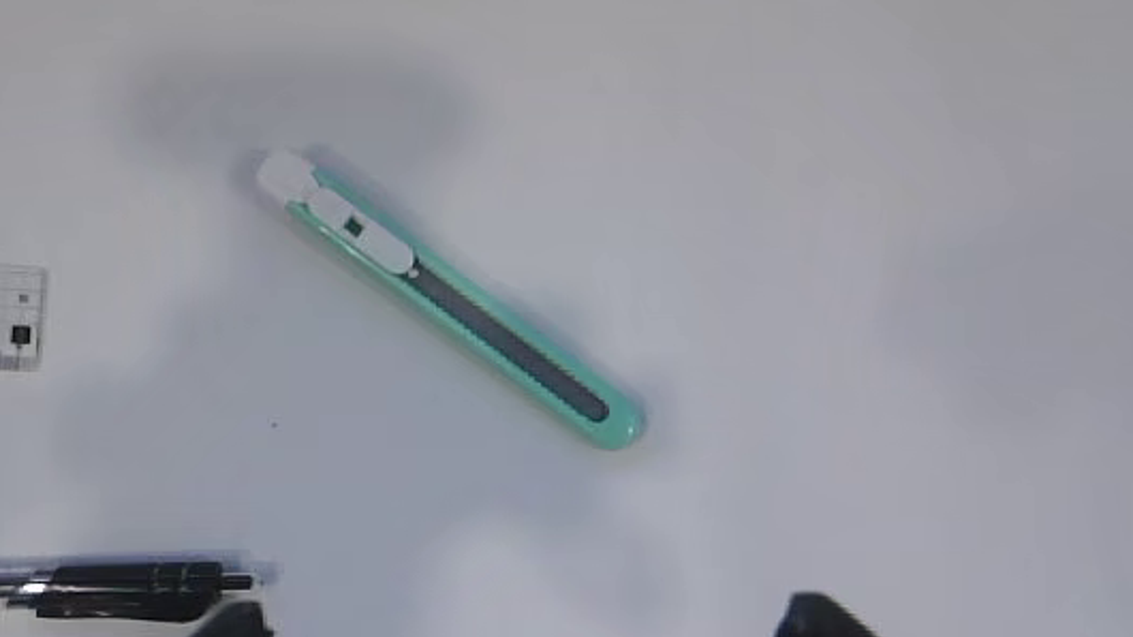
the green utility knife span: 129 mm
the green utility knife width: 15 mm
